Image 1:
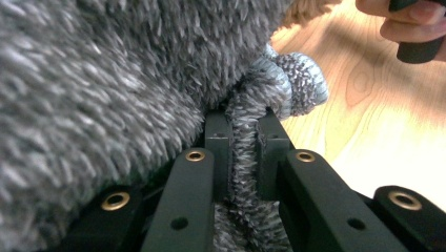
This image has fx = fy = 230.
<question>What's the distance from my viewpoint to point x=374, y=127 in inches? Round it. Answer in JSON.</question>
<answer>{"value_in": 7}</answer>
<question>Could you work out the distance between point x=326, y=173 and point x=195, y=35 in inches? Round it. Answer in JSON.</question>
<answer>{"value_in": 3}</answer>
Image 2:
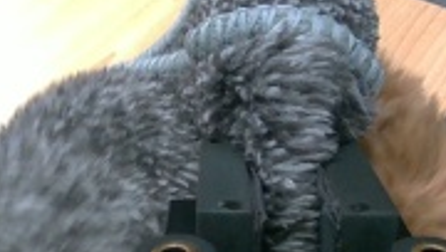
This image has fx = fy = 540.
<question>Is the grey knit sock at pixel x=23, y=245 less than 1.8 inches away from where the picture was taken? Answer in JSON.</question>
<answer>{"value": false}</answer>
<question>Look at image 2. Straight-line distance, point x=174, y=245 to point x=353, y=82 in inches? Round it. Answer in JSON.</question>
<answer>{"value_in": 2}</answer>
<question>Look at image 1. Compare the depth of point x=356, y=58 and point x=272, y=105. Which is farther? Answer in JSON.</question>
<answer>{"value": "point x=356, y=58"}</answer>
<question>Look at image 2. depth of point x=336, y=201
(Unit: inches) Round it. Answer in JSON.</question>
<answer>{"value_in": 3}</answer>
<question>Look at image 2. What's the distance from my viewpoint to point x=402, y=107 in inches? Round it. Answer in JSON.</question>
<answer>{"value_in": 5}</answer>
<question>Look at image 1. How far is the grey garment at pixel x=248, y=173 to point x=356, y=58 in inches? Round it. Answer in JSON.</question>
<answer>{"value_in": 7}</answer>
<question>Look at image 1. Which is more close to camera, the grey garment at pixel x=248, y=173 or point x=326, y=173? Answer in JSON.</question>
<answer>{"value": "point x=326, y=173"}</answer>
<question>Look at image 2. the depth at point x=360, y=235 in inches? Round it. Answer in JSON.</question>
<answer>{"value_in": 3}</answer>
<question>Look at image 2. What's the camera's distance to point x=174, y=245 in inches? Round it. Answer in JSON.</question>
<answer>{"value_in": 3}</answer>
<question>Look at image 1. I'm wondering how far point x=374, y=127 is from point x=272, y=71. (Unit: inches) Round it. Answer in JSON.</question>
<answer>{"value_in": 5}</answer>
